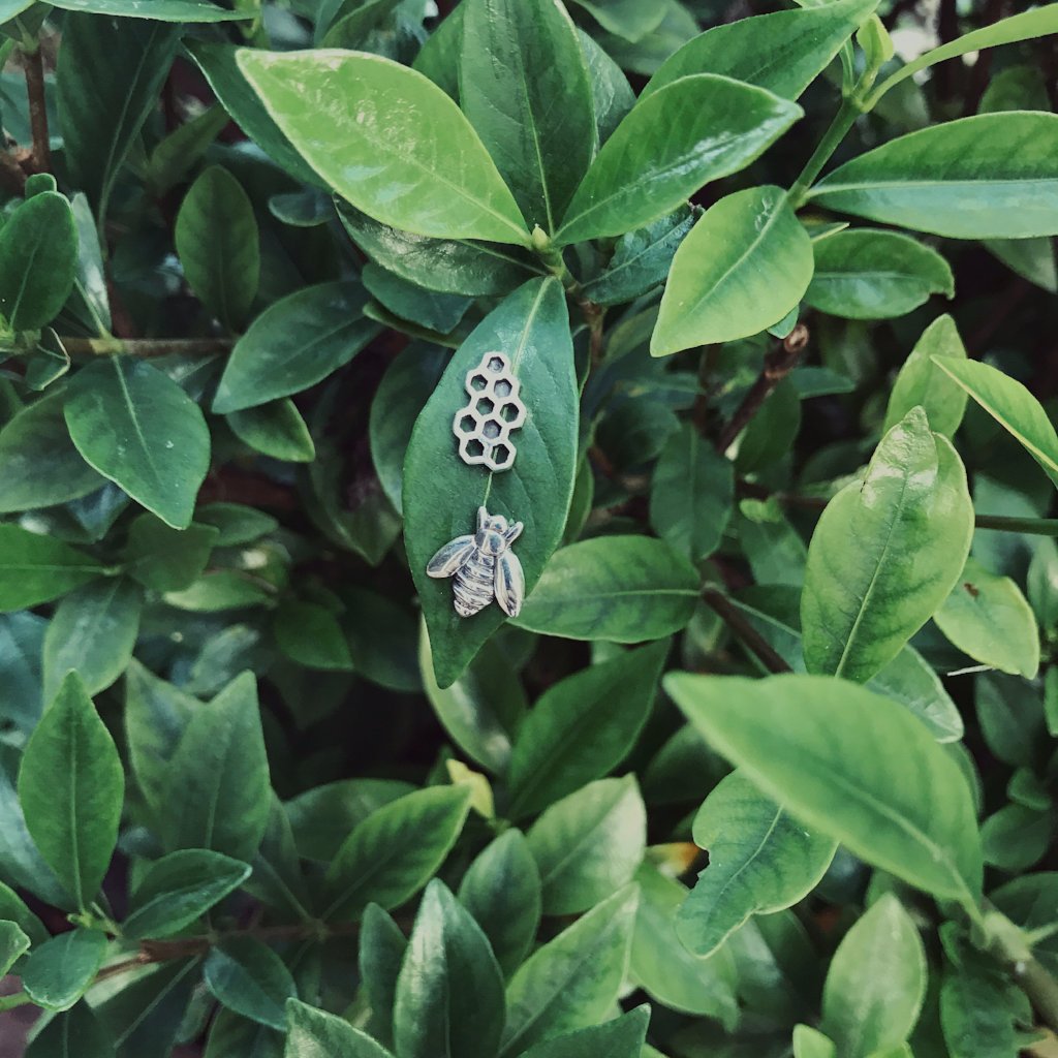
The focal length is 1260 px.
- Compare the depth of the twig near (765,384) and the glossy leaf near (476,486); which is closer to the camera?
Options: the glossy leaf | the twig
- the glossy leaf
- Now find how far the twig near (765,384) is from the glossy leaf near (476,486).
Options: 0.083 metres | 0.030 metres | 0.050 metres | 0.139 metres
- 0.050 metres
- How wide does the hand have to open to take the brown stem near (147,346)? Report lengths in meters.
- 0.002 metres.
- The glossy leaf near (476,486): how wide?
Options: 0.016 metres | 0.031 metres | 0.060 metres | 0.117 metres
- 0.016 metres
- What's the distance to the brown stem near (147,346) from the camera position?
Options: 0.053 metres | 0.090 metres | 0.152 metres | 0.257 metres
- 0.152 metres
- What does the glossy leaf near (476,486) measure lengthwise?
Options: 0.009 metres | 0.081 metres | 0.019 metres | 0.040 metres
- 0.040 metres
